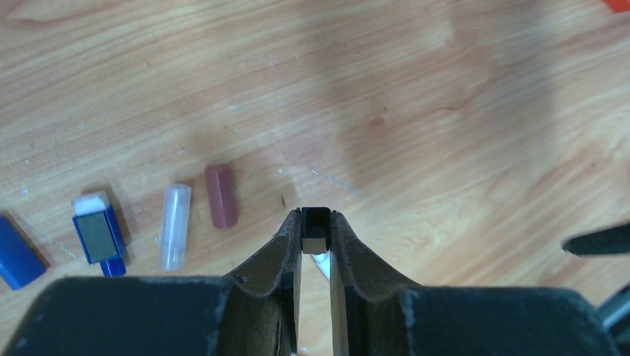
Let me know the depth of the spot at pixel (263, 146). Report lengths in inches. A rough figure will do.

7 in.

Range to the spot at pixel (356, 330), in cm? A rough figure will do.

5 cm.

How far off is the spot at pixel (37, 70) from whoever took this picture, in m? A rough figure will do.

0.13 m.

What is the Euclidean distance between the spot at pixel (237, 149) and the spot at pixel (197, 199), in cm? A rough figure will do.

3 cm.

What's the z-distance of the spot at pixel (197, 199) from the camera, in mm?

161 mm.

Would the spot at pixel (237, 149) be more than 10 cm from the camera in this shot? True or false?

True.

